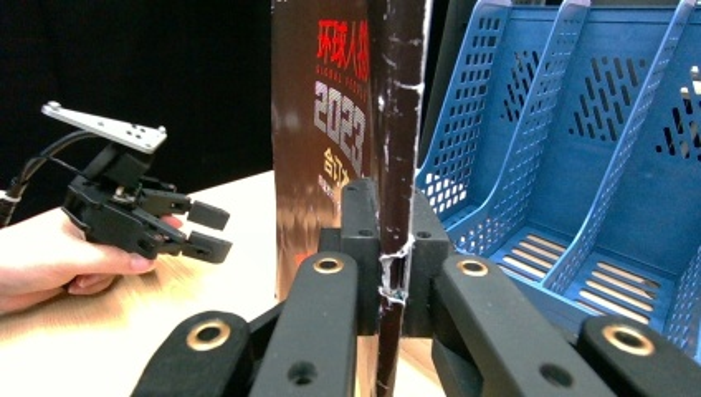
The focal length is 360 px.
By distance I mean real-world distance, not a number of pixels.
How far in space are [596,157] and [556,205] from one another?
0.073 m

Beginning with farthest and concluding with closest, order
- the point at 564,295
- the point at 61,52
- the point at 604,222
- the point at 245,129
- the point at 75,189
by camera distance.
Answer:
the point at 245,129 > the point at 61,52 > the point at 604,222 > the point at 564,295 > the point at 75,189

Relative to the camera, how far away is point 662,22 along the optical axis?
0.337 meters

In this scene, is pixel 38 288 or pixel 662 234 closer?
pixel 38 288

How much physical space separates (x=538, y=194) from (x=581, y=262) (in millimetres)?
107

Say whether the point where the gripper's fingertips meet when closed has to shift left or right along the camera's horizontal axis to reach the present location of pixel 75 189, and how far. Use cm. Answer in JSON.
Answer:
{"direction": "left", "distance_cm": 22.6}

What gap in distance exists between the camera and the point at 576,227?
439 millimetres

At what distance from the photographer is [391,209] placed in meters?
0.070

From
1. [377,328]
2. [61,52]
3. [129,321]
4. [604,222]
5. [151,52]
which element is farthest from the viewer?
[151,52]

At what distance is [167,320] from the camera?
31.8cm

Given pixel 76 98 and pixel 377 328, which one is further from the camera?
pixel 76 98

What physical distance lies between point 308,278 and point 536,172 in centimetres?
44.6

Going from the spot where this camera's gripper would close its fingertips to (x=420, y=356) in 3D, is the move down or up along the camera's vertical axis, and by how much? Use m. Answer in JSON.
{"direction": "down", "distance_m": 0.123}

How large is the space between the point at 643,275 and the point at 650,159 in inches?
5.03

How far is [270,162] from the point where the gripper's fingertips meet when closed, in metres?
1.477

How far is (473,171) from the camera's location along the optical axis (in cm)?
50.0

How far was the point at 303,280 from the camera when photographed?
69 mm

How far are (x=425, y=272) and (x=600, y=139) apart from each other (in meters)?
0.418

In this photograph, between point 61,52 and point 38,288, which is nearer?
point 38,288

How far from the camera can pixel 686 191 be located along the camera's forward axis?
0.358 metres

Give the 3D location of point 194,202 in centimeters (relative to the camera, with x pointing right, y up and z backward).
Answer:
(-16.4, -0.5, -37.9)

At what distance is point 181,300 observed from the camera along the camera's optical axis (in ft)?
1.117

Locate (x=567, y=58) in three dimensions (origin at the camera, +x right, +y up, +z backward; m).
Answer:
(0.231, 0.148, -0.378)

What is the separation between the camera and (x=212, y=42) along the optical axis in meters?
1.186

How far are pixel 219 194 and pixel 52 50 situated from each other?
771mm

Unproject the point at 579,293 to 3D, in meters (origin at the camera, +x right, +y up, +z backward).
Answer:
(0.232, -0.097, -0.361)

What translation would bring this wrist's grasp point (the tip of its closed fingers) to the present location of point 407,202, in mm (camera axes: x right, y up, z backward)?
(2, 6, 43)
